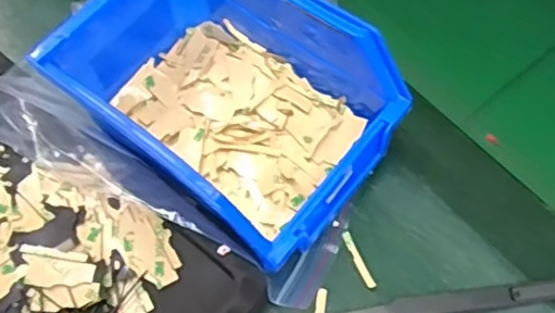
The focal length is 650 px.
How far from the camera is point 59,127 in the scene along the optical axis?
1.107 feet

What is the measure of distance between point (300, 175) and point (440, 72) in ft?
0.424

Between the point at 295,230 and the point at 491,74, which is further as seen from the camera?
the point at 491,74

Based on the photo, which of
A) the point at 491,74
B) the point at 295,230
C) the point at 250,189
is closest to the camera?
the point at 295,230

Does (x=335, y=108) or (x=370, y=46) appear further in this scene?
(x=335, y=108)

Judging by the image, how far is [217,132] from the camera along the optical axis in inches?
12.98

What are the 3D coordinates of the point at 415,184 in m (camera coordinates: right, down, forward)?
(0.071, 0.014, 0.334)

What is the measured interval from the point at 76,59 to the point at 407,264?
0.187 metres

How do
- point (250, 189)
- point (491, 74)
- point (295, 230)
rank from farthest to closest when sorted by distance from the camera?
point (491, 74)
point (250, 189)
point (295, 230)

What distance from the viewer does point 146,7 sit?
13.08 inches

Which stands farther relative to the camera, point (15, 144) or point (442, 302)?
point (15, 144)

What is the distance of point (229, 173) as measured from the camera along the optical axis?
326 millimetres

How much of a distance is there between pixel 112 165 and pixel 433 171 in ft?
0.534

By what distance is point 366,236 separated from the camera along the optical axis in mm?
322

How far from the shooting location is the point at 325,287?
308 millimetres

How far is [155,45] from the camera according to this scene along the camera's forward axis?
14.06 inches

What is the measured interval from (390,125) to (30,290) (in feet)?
0.597

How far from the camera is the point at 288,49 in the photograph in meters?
0.347

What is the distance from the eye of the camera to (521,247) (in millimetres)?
314

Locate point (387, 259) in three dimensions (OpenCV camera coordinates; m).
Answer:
(0.053, 0.050, 0.317)

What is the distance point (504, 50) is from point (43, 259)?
1.032 feet

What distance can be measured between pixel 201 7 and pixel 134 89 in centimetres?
6.1

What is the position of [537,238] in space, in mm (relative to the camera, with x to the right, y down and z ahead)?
(126, 40, 315)
